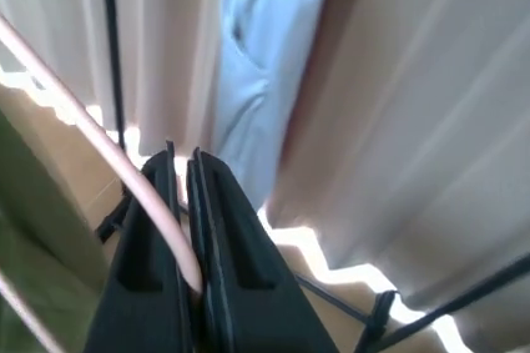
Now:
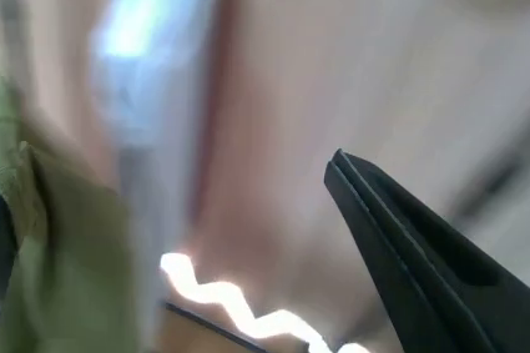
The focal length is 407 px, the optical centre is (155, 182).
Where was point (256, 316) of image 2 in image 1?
[334, 266]
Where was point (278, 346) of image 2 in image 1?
[356, 299]
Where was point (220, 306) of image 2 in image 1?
[295, 249]
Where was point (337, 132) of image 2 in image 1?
[479, 81]
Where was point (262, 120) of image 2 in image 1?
[384, 60]
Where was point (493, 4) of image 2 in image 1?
out of view
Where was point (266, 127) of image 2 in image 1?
[387, 69]
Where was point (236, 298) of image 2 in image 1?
[313, 244]
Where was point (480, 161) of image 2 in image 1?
out of view
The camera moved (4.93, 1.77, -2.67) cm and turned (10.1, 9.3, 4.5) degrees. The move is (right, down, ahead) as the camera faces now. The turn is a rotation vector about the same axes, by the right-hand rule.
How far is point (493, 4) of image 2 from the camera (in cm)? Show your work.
In image 1: out of view, so can't triangulate
Estimated depth ≈ 51.2 cm
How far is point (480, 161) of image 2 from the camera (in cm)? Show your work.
In image 1: out of view, so can't triangulate
Estimated depth ≈ 65.5 cm
